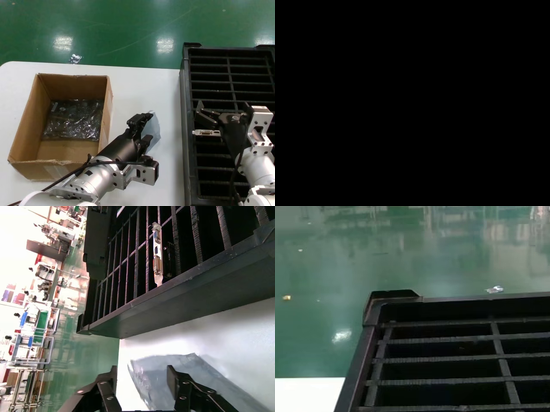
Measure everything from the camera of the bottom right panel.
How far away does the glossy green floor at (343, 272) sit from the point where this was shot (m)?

About 3.025 m.

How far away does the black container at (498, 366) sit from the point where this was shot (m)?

About 0.379 m.

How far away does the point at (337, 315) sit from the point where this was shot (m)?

About 2.338 m.

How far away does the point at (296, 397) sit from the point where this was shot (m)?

About 0.549 m.

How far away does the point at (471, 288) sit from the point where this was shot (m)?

About 2.565 m.

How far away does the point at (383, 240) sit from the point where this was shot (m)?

About 3.774 m.

